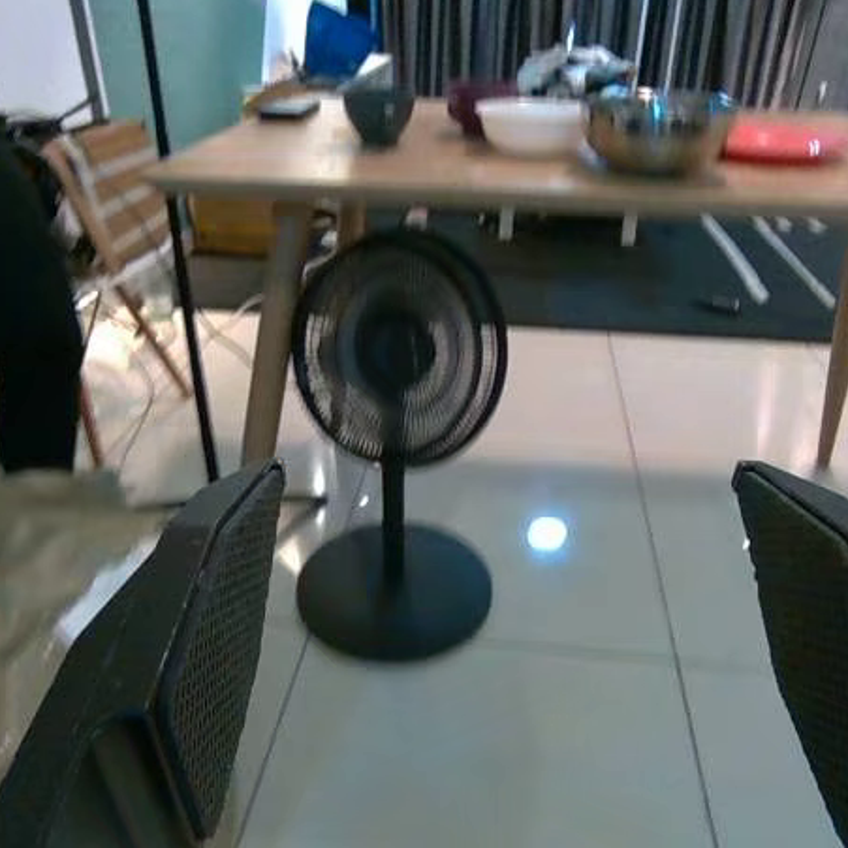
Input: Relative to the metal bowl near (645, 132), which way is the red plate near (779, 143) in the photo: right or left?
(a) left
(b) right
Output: b
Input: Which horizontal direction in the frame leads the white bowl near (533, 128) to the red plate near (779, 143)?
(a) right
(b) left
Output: a
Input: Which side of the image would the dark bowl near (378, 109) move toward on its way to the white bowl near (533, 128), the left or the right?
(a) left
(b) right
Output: b
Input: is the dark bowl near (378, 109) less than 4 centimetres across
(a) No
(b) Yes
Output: a
